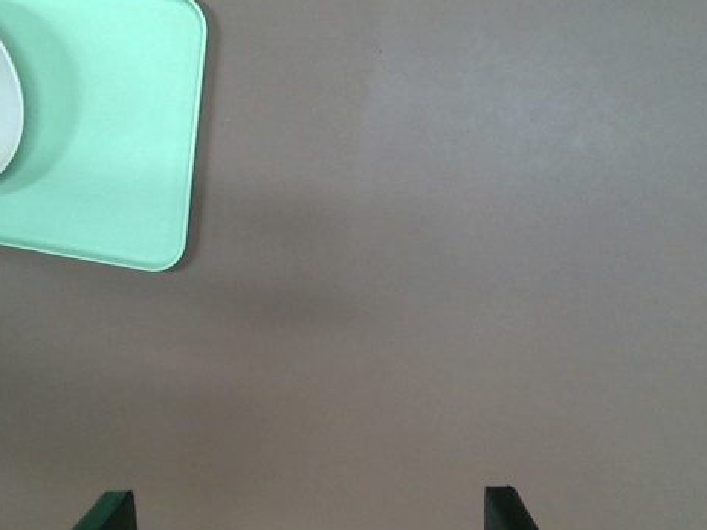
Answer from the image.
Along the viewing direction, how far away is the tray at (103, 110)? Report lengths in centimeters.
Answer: Depth: 57.6 centimeters.
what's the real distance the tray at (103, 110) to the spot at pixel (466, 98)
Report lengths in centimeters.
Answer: Roughly 34.9 centimeters in a straight line.
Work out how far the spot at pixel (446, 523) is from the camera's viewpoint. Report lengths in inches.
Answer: I'd say 24.8 inches.
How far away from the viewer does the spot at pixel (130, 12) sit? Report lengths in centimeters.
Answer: The camera is 55.6 centimeters from the spot at pixel (130, 12).
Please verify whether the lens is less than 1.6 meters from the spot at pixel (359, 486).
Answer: yes
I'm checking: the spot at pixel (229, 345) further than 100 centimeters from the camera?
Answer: no
